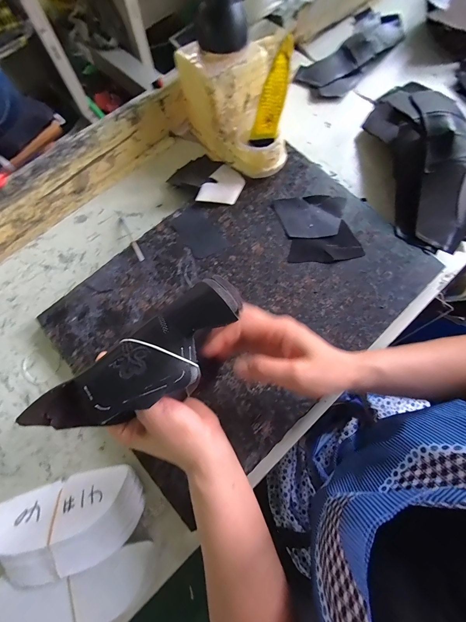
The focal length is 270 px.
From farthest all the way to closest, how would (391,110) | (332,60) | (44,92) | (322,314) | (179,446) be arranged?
(44,92)
(332,60)
(391,110)
(322,314)
(179,446)

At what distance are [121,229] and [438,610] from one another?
0.535 meters

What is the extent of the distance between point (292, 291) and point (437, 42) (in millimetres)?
621

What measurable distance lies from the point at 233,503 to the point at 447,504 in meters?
0.172

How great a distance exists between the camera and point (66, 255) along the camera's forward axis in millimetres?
450

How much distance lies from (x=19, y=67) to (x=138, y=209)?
5.352 feet

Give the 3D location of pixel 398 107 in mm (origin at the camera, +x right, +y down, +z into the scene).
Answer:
(261, -320, 428)

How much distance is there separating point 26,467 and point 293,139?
0.677 metres

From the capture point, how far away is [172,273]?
1.355 feet

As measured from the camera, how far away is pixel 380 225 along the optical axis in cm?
42.1

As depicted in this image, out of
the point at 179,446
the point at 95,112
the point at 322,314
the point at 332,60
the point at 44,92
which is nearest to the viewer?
the point at 179,446

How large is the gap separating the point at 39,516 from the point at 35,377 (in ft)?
0.576

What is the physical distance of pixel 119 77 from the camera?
4.222 ft

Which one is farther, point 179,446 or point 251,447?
point 251,447

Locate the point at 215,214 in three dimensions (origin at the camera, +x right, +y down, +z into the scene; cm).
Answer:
(-2.9, -15.5, 43.8)

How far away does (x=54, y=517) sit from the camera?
318 mm

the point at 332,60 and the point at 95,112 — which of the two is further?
the point at 95,112

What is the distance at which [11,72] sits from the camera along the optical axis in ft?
4.437

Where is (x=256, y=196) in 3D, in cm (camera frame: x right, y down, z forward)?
(3.9, -18.8, 44.7)

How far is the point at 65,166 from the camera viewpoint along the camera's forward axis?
1.433 ft

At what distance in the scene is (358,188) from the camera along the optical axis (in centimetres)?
47.5

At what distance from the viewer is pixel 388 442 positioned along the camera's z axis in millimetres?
290

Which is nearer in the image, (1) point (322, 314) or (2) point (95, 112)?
(1) point (322, 314)
